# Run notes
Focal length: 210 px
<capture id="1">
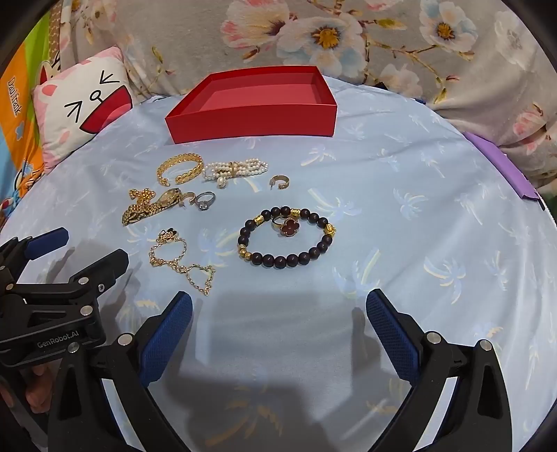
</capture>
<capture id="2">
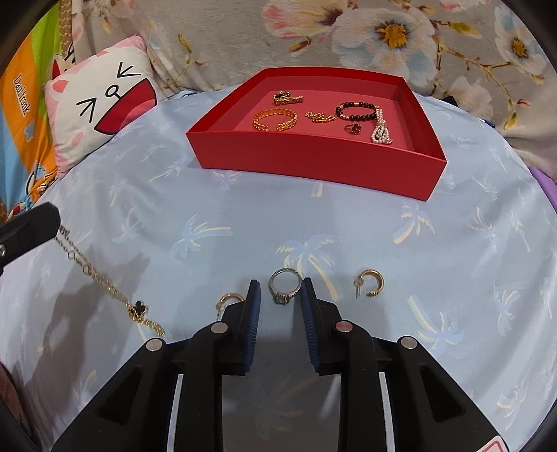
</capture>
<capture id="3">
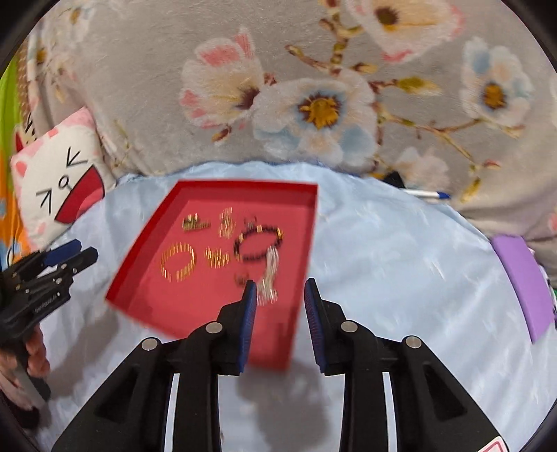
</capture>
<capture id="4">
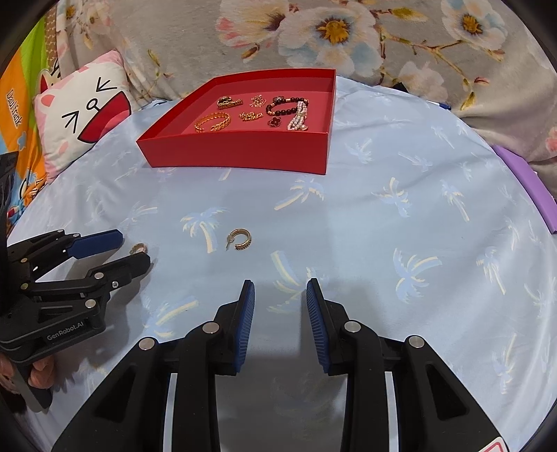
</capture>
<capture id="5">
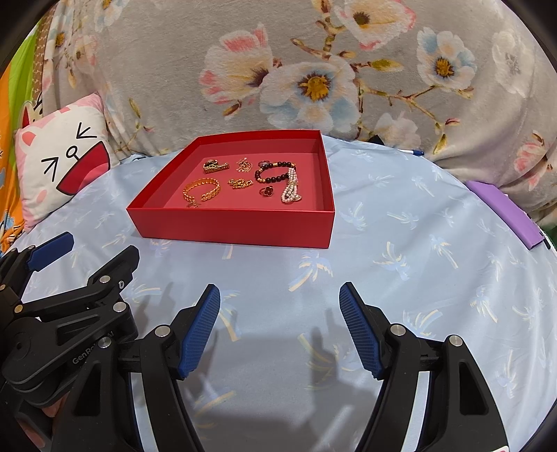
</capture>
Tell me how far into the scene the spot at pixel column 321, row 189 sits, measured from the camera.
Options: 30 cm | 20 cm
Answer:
30 cm
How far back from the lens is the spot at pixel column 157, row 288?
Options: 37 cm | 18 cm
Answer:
18 cm
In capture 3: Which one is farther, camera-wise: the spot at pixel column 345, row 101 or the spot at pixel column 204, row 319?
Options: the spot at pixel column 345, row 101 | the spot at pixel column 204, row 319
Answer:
the spot at pixel column 345, row 101
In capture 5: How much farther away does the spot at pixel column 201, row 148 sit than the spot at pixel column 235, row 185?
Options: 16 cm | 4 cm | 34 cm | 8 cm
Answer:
8 cm
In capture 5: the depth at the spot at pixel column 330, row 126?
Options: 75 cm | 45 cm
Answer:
45 cm
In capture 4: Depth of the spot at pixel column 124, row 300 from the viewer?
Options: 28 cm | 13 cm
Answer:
13 cm
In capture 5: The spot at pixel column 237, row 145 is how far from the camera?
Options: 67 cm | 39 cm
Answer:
39 cm
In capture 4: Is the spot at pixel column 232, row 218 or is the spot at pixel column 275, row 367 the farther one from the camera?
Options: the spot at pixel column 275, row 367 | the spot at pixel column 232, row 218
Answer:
the spot at pixel column 232, row 218
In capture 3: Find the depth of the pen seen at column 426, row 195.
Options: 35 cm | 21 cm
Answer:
35 cm
